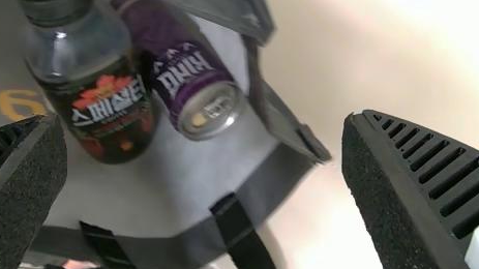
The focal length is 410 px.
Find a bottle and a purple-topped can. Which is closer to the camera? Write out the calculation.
Bottle: pixel (78, 47), depth ≈ 25.0 cm
Purple-topped can: pixel (195, 85), depth ≈ 27.8 cm
Comparison: 25.0 < 27.8
Closer to the camera: bottle
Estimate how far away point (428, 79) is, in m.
0.349
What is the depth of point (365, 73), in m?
0.358
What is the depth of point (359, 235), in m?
0.297
